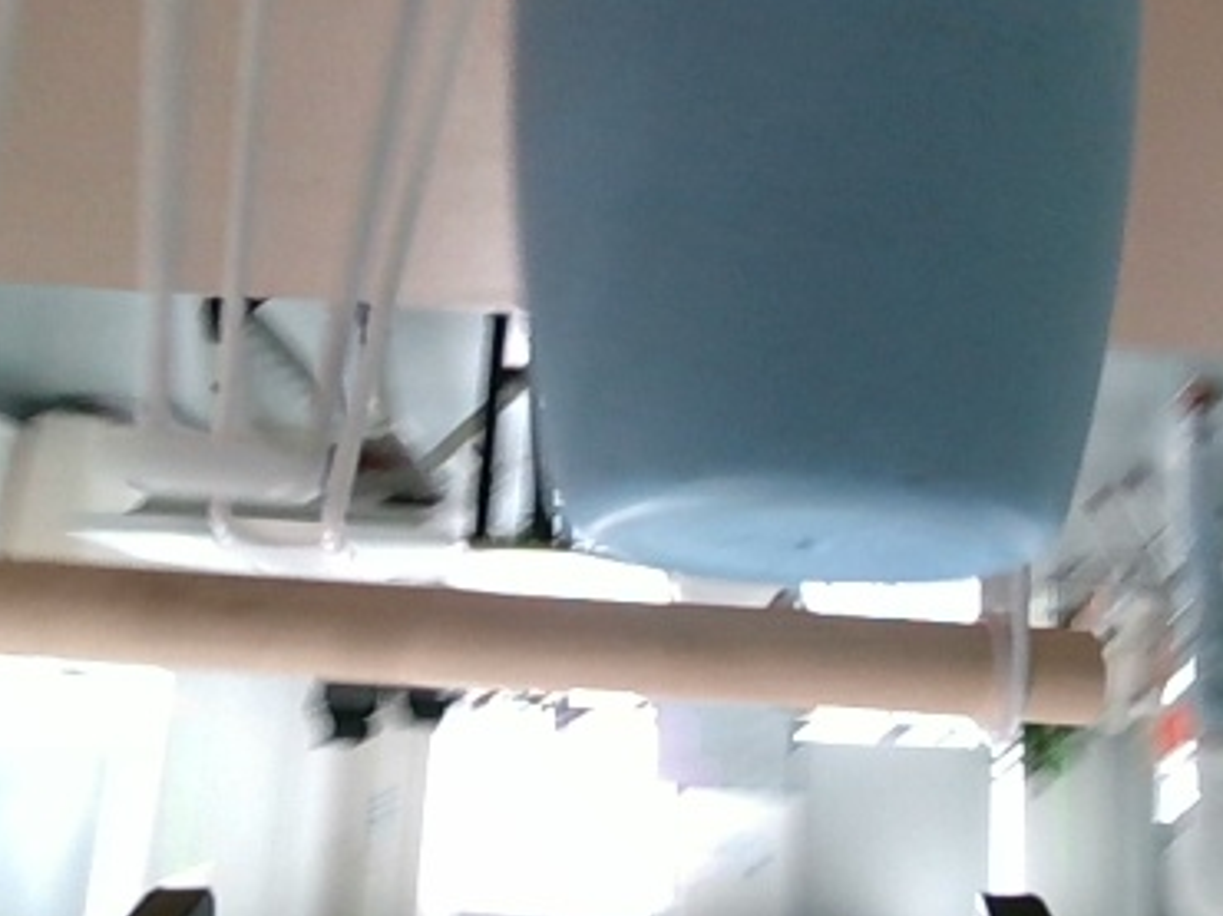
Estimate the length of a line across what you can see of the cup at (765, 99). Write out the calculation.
Physical span ≈ 6.6 cm
Endpoints: (512, 93), (1133, 110)
Span in pixels = √((1133 − 512)² + (110 − 93)²) = 621 px
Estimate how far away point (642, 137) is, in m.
0.125
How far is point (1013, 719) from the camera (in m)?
0.174
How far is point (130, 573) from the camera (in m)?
0.167
